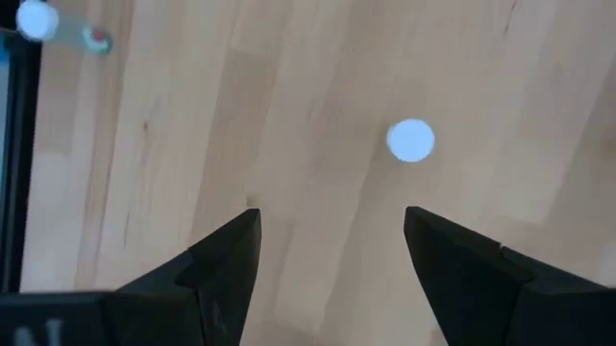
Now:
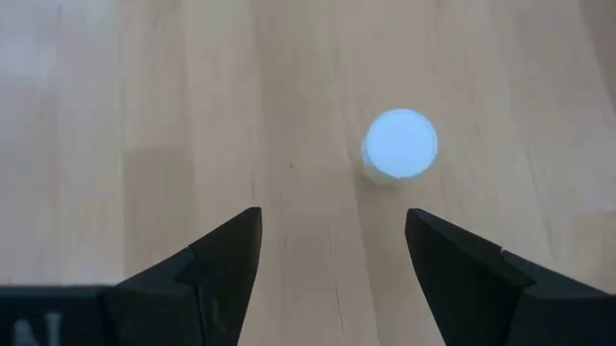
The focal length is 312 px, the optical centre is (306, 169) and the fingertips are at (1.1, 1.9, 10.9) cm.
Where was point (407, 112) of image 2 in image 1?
[418, 123]
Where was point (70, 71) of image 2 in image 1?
out of view
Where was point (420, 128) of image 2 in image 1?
[423, 138]
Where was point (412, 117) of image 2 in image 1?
[421, 130]
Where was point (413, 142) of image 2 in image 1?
[414, 144]
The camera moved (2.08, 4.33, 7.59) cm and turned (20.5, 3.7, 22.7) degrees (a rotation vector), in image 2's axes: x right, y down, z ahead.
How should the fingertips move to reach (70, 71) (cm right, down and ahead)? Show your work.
Match in image 1: out of view, so can't triangulate
Estimated depth ≈ 21.3 cm
Right of the camera ≈ -16.4 cm
Down from the camera ≈ -6.8 cm
From the fingertips = (right, down, depth) − fingertips = (-16.4, -6.8, 21.3) − (1.1, 1.9, 10.9) = (-17.5, -8.7, 10.4) cm
Between the fingers? no
